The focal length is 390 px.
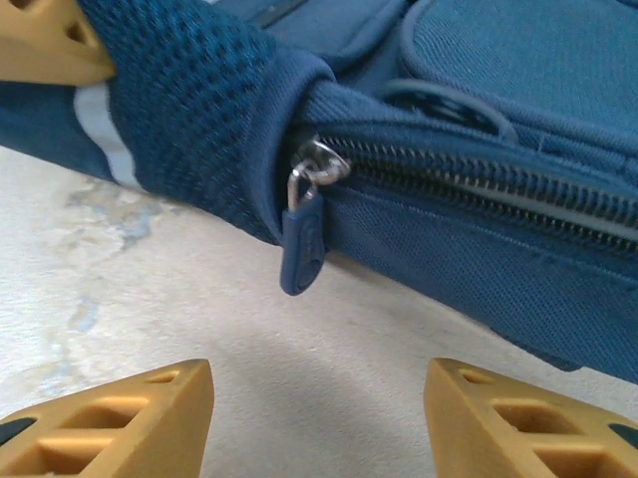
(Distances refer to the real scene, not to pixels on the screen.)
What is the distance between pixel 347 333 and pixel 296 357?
2.2 centimetres

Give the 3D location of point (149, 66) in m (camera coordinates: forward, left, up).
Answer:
(0.078, 0.035, 0.035)

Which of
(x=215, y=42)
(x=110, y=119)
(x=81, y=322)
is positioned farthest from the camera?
(x=81, y=322)

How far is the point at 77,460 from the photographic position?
60 mm

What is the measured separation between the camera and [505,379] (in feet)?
0.26

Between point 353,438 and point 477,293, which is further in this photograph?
point 353,438

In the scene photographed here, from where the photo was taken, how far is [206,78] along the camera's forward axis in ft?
0.24

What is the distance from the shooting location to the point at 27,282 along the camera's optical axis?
14.4 centimetres

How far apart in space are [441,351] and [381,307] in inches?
1.09

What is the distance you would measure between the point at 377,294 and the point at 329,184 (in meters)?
0.09

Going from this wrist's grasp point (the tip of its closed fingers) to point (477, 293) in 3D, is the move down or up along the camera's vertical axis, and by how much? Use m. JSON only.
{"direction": "up", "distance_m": 0.024}

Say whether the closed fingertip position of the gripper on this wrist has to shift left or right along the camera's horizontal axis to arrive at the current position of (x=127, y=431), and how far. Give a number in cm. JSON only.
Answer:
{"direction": "left", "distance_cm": 3.2}

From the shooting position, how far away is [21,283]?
14.4 centimetres

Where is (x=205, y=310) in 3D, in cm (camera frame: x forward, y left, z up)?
(14.6, 4.3, -2.7)

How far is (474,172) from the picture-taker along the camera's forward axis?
0.211 feet

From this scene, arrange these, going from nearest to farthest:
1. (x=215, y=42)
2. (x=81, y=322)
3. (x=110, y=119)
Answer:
(x=215, y=42) < (x=110, y=119) < (x=81, y=322)

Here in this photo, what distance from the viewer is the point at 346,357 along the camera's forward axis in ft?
0.47

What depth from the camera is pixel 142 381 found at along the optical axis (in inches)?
3.06

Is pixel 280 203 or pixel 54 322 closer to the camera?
pixel 280 203

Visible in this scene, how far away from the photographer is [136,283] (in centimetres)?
14.9

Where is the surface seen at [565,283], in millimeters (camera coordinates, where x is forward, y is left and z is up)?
(75, -47, -9)

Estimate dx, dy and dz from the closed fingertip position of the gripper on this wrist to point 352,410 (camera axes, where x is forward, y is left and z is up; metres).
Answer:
(0.037, -0.010, -0.023)

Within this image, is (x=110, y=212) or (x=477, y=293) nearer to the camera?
(x=477, y=293)

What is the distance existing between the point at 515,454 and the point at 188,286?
0.12 metres

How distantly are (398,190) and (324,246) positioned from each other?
2.9cm

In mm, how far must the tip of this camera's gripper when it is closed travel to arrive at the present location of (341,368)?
47
